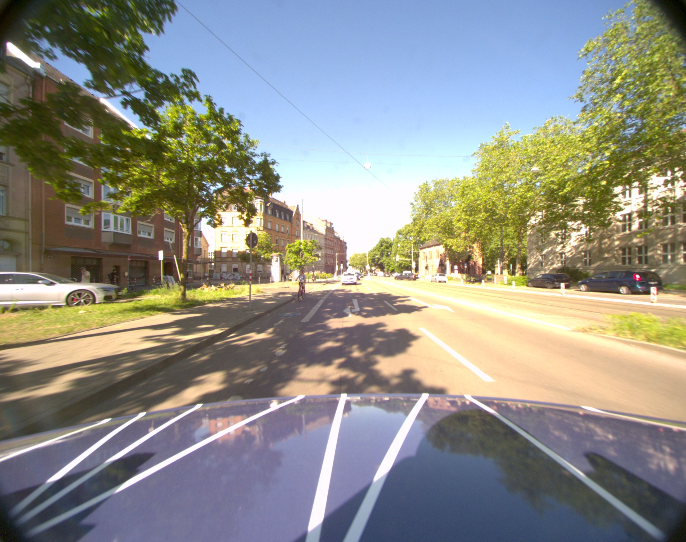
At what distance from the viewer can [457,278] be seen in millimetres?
42492

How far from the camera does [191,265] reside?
3628 cm

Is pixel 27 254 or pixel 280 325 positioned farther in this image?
pixel 27 254

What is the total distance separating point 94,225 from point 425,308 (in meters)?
28.9

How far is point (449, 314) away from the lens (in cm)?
866

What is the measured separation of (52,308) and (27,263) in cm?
1500

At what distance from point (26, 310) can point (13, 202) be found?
16537 mm

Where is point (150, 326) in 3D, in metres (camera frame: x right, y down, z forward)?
(-5.34, 1.47, 6.63)

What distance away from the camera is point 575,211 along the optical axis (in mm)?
25459

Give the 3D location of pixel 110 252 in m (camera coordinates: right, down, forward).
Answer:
(-22.33, -2.04, 23.03)

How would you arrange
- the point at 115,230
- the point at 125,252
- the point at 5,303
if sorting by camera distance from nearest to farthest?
1. the point at 5,303
2. the point at 115,230
3. the point at 125,252

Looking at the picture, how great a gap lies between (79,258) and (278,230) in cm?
4021

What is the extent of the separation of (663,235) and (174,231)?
52.9m

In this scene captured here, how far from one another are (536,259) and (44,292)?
4935cm

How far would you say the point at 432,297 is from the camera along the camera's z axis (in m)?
14.1

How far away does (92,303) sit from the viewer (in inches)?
368

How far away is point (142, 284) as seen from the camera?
2717 centimetres

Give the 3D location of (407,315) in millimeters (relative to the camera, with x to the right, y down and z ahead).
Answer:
(2253, 1493, 8617)

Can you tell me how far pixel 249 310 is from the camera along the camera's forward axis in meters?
9.09

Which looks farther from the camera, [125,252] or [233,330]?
[125,252]

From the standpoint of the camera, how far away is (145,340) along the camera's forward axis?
5.48 metres

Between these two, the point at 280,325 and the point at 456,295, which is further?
the point at 456,295

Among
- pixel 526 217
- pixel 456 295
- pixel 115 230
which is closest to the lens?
pixel 456 295
